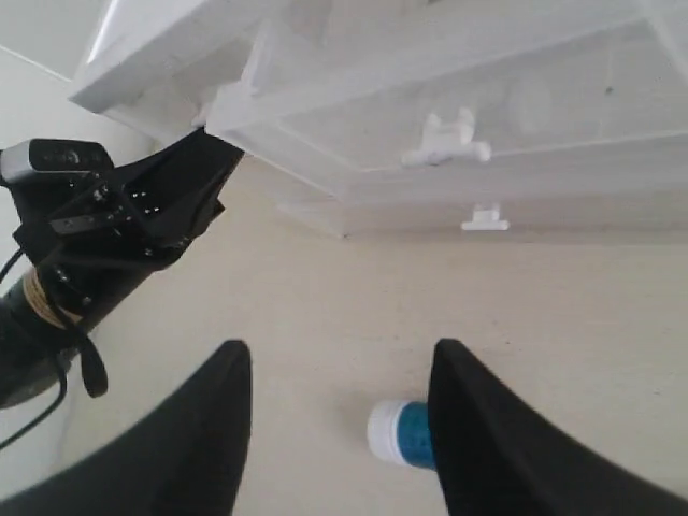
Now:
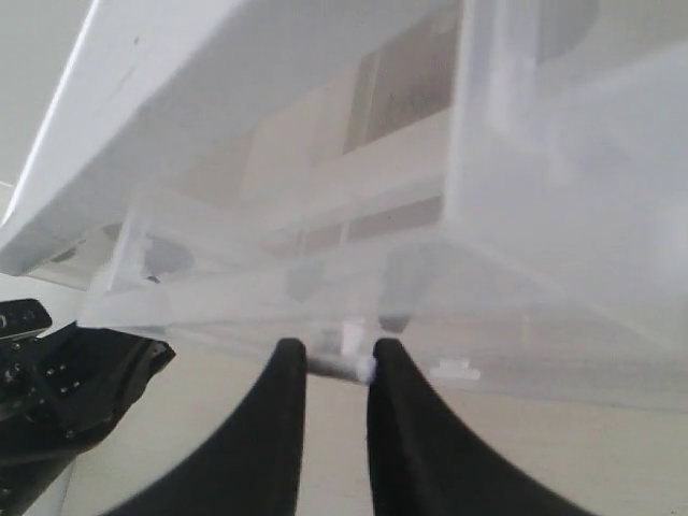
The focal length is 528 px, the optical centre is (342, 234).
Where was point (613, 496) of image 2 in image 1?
[609, 323]
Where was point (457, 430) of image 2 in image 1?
on the gripper
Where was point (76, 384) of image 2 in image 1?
[156, 209]
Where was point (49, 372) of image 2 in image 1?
[134, 195]
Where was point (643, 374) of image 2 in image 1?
[650, 229]
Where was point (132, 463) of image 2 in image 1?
[152, 325]
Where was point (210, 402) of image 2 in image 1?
[233, 271]
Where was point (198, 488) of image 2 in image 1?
on the gripper
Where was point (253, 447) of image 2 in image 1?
on the gripper
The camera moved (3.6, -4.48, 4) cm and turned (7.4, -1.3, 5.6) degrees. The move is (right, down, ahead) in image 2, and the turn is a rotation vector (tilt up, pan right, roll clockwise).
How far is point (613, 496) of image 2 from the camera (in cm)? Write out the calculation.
Match in image 1: (609, 323)
Lens distortion: small
Corrected for the turn = (609, 323) rotated by (-7.4, 1.3, -5.6) degrees = (643, 368)
Parallax in y = 368 - 496 = -128 px
Pixels from centre = 368 - 234 = 134 px
Depth = (focal length * move down - pixels from centre * move ahead) / parallax = (528 * (-4.48) - 134 * 4) / (-128) = (-2365.44 - 536) / (-128) = -2901.44 / (-128) = 22.7 cm
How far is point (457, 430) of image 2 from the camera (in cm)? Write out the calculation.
Match in image 1: it moves with the camera, so can't triangulate
Depth ~ 8.1 cm
